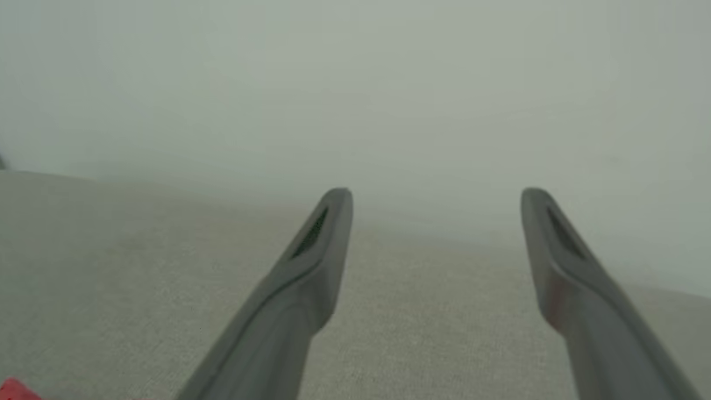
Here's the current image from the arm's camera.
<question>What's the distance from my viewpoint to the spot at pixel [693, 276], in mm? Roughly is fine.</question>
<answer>The camera is 547 millimeters from the spot at pixel [693, 276].</answer>
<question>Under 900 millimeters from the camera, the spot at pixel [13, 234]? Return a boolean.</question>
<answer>True</answer>
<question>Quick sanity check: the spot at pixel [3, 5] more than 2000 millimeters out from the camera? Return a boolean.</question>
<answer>False</answer>
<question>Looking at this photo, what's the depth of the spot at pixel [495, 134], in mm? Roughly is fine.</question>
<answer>Roughly 558 millimeters from the viewpoint.</answer>
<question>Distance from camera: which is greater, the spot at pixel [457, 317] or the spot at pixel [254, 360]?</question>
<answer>The spot at pixel [457, 317] is the more distant one.</answer>
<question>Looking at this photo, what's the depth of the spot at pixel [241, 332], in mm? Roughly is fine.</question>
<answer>Estimated at 74 millimeters.</answer>
